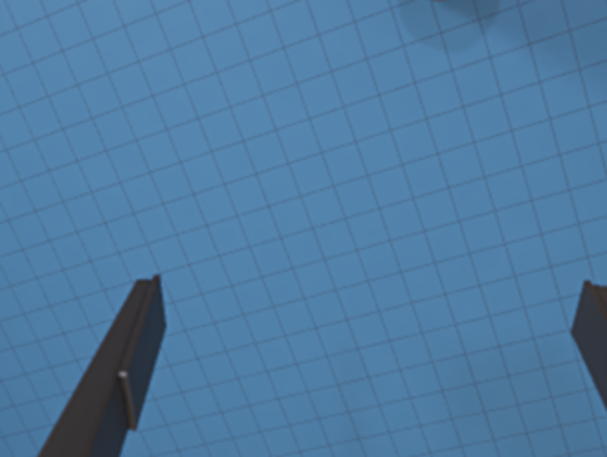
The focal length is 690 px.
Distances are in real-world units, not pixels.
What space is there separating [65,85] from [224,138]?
0.425 feet

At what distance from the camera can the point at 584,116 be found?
0.47m

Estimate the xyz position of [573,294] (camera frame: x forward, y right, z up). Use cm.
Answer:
(51.5, 20.1, -4.9)

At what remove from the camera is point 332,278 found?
0.55m

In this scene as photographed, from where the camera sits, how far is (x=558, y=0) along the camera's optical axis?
0.45 metres

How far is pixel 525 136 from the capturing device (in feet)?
1.59

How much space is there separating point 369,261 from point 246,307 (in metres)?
0.11

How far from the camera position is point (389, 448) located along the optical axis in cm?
58.7

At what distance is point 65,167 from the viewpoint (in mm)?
555

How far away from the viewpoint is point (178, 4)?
496 mm

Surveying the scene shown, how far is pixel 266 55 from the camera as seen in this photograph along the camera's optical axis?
49.7 cm

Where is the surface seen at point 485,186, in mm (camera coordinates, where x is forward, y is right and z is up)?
(500, 132, 31)

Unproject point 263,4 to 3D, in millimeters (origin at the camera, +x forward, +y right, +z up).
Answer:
(486, -28, 158)

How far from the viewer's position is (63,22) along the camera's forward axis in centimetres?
51.6
